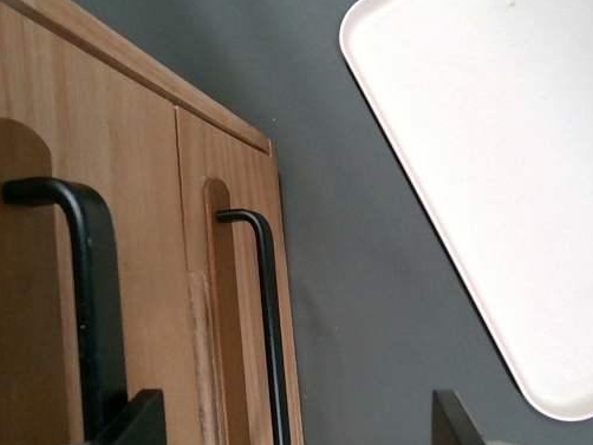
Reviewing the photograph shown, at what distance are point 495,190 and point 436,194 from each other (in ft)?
0.154

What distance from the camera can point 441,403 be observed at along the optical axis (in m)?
0.121

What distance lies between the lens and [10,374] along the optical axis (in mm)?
137

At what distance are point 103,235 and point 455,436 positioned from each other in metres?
0.116

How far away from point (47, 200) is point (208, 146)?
0.155 meters

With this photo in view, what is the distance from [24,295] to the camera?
0.146m

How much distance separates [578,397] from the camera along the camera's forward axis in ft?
1.101

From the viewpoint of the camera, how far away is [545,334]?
34.6cm

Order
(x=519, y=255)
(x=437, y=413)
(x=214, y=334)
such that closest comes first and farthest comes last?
1. (x=437, y=413)
2. (x=214, y=334)
3. (x=519, y=255)

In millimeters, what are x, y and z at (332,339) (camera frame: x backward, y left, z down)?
(-399, -32, 104)

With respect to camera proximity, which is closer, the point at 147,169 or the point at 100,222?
the point at 100,222

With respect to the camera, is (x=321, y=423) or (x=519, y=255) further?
(x=321, y=423)

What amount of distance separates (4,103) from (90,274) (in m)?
0.067

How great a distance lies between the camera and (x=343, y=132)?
406mm

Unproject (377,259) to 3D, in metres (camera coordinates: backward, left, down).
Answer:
(-0.391, -0.070, 0.032)

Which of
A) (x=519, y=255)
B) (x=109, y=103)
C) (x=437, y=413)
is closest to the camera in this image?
(x=437, y=413)

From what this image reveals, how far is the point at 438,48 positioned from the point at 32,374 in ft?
1.214

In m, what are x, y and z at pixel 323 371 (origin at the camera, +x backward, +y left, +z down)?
(-0.400, -0.024, 0.133)

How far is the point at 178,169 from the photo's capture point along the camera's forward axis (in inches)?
10.16

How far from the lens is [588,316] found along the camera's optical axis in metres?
0.337

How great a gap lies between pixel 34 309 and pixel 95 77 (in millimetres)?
104

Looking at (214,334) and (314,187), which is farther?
(314,187)

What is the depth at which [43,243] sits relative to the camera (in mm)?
156
